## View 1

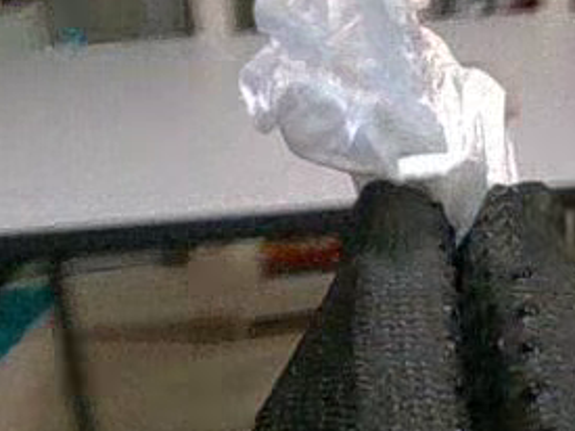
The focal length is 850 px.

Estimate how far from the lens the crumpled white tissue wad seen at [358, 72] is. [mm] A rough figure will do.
around 99mm
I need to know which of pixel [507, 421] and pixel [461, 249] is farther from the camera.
pixel [461, 249]
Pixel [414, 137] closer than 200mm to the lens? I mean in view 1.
yep
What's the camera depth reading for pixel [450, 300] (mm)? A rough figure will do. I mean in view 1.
around 73mm
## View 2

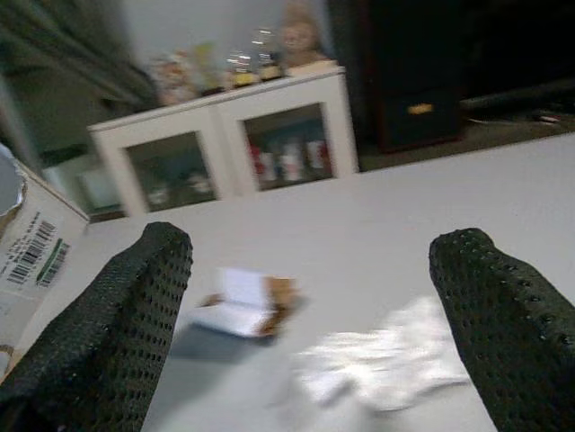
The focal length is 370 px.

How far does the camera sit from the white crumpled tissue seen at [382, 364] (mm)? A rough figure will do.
around 242mm
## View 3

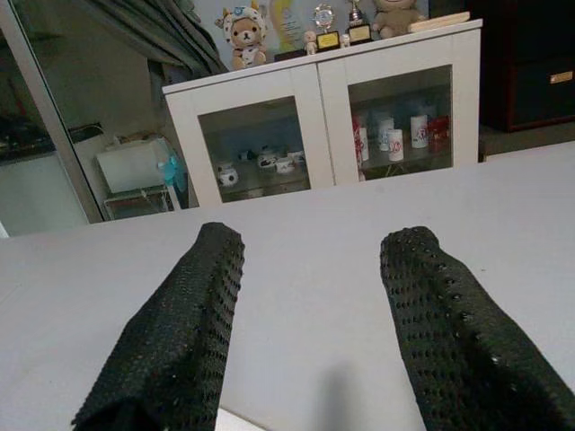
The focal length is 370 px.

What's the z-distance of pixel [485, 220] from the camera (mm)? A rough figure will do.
around 345mm
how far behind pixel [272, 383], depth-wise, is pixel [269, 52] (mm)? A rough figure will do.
around 814mm
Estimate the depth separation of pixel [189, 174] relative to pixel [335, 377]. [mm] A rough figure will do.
around 747mm
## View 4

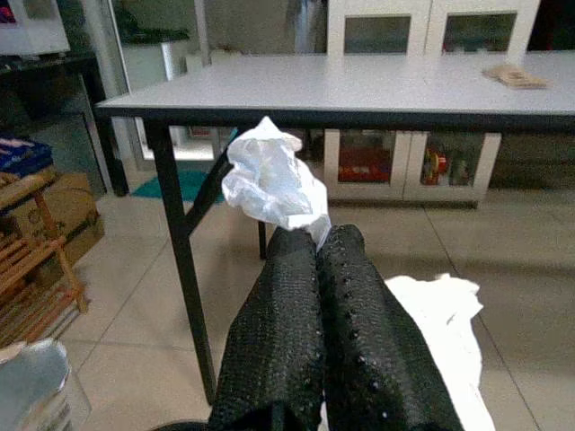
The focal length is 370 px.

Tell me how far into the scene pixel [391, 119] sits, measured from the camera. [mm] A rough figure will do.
around 473mm
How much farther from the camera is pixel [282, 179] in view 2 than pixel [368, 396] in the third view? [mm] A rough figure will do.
907mm
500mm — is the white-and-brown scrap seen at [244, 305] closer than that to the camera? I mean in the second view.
yep
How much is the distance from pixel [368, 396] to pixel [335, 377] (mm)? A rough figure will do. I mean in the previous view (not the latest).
around 23mm
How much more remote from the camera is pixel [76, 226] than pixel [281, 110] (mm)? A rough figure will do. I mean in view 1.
around 496mm
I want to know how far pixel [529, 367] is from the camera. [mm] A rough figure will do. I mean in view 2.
around 63mm
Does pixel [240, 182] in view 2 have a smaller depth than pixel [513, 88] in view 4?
nope
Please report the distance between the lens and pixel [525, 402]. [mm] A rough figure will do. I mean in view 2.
around 65mm
